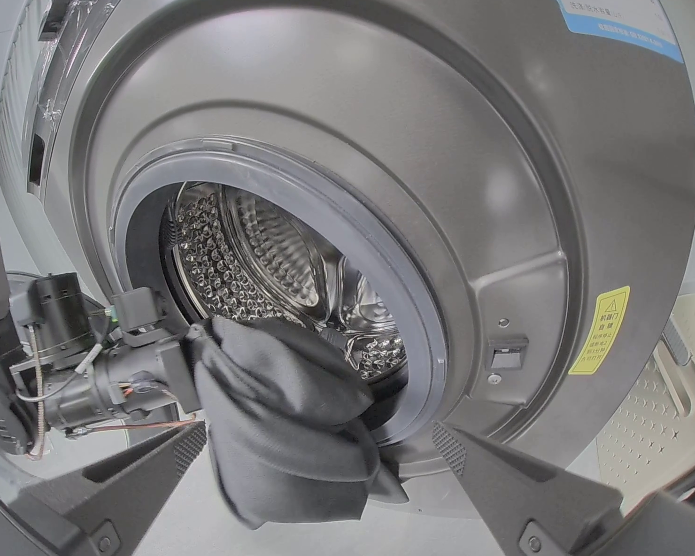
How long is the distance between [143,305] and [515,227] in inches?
8.99

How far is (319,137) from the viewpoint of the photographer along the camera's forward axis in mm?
92

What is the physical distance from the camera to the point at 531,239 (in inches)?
3.37

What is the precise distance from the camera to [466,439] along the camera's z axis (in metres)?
0.073

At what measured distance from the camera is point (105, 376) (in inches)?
4.42

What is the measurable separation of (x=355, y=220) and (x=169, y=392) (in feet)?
0.555

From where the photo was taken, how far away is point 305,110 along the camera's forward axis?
0.087 metres

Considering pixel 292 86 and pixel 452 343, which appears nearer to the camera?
pixel 292 86

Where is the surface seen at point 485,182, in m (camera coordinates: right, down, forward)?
(0.051, -0.035, 0.082)

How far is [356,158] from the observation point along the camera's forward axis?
9.3cm

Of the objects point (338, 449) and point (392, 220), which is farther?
point (338, 449)

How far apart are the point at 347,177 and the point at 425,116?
3.8 centimetres

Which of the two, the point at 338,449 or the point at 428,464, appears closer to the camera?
the point at 338,449

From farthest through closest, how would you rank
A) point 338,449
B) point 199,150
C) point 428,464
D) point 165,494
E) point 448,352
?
point 428,464
point 338,449
point 448,352
point 199,150
point 165,494

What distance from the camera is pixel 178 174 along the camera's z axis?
0.112 m

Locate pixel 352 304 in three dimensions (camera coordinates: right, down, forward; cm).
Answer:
(1.2, 5.6, 51.6)

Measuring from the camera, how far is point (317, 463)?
137mm

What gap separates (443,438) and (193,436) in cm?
10.3

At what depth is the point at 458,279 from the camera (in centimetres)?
10.8

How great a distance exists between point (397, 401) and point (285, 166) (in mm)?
199

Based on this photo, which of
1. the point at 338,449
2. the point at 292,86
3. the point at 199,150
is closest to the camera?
the point at 292,86

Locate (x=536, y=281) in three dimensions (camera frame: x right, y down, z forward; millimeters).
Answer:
(82, 0, 93)

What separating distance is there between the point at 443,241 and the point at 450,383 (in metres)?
0.092
